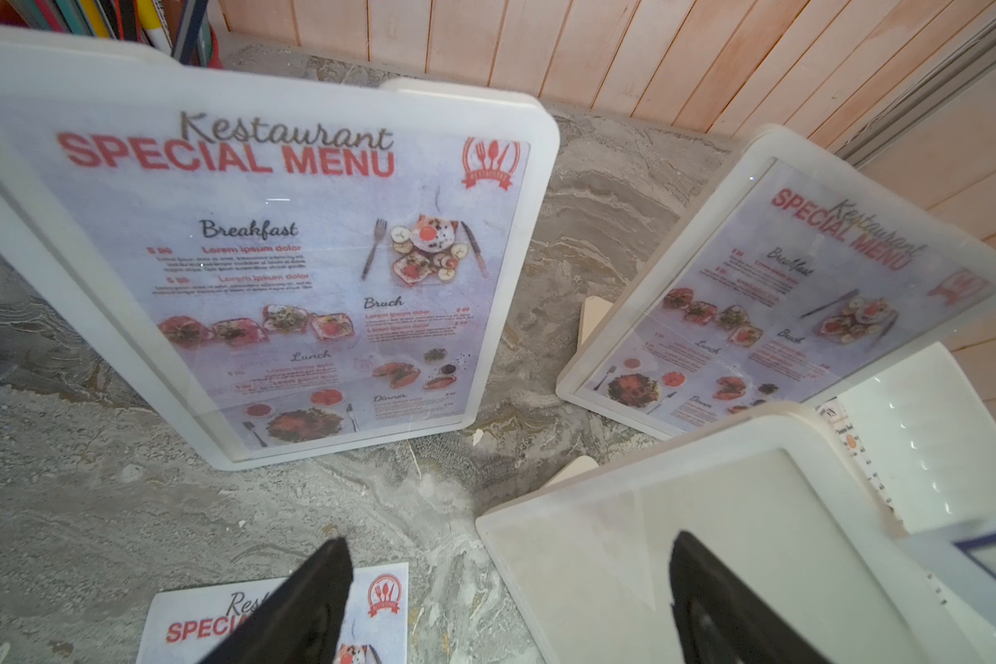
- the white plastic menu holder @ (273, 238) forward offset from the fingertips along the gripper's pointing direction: 6.6 centimetres
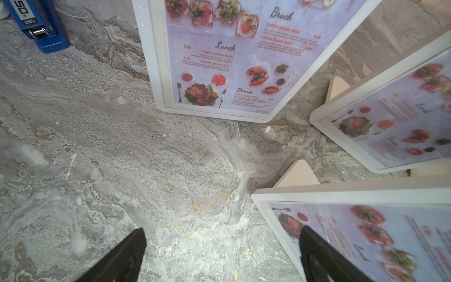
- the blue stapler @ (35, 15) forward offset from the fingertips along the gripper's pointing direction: 14.6 centimetres
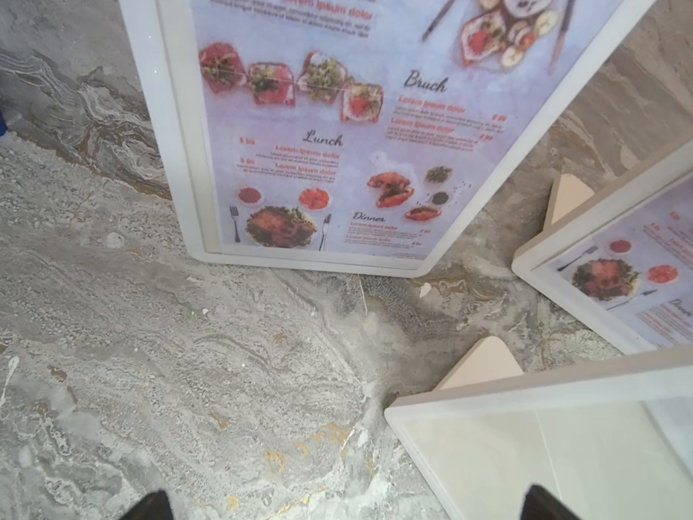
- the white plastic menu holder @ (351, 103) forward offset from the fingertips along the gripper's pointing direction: 9.6 centimetres
